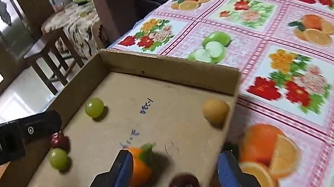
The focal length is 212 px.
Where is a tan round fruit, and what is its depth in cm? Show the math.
Position in the image: (215, 110)
Edge pixels: (202, 107), (228, 117)
Span in pixels = √((228 - 202)² + (117 - 107)²) = 28 px
Physical span ≈ 2.6 cm
Depth = focal length × physical span / span in pixels = 212 × 2.6 / 28 = 19.7 cm
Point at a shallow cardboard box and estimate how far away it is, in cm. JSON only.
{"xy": [168, 67], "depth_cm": 24.5}
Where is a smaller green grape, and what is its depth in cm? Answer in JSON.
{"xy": [58, 159], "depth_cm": 20.1}
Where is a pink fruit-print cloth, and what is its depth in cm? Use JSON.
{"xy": [305, 77], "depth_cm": 21.7}
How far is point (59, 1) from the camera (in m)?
2.575
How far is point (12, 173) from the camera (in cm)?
18.9
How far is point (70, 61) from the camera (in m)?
1.858
